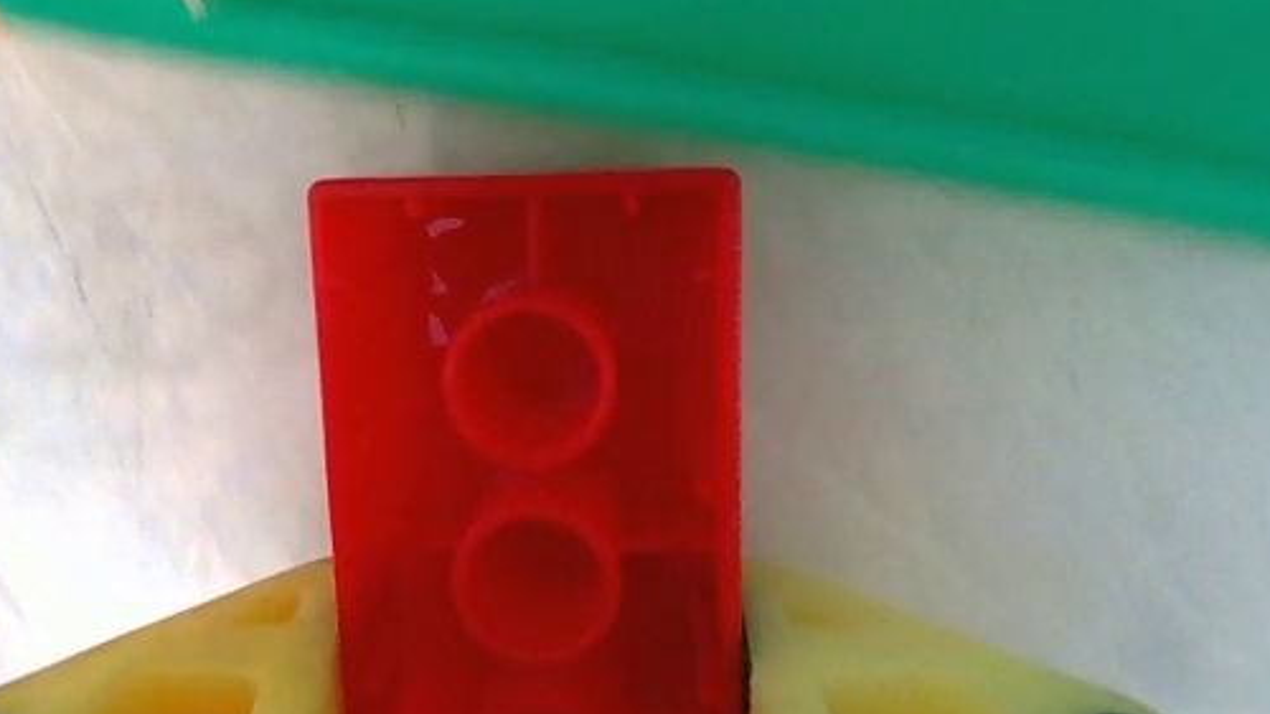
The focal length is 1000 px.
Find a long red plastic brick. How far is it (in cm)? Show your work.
Position in the image: (529, 336)
Edges: (333, 519), (737, 507)
Size in the image = sqrt((737 - 333)^2 + (519 - 507)^2) = 404 px
Physical size ≈ 3.0 cm
Distance = focal length * physical size / size in the image = 1000 * 3.0 / 404 = 7.4 cm
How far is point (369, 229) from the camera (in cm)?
7.3
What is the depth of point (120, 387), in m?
0.105
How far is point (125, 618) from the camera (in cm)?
10.8
